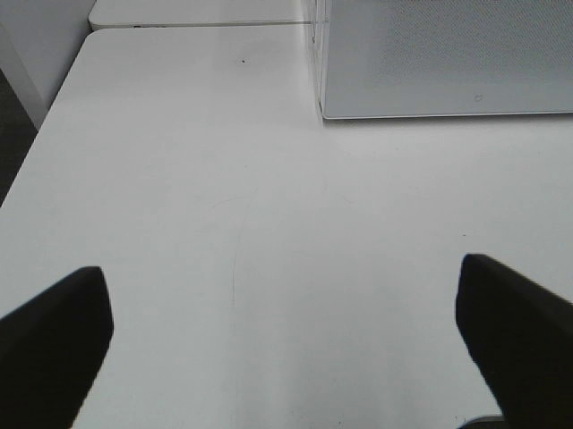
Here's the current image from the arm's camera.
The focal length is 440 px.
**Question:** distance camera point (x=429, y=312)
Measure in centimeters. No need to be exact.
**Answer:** Roughly 38 centimeters from the viewpoint.

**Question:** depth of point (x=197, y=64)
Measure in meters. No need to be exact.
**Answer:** Point (x=197, y=64) sits about 0.64 meters away.

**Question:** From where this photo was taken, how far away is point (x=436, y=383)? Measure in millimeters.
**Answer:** Roughly 344 millimeters.

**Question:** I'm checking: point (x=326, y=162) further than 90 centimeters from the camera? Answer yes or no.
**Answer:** no

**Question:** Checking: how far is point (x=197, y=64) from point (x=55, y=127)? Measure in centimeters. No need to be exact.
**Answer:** My estimate is 21 centimeters.

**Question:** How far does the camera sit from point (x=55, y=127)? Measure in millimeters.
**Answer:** Looks like 560 millimeters.

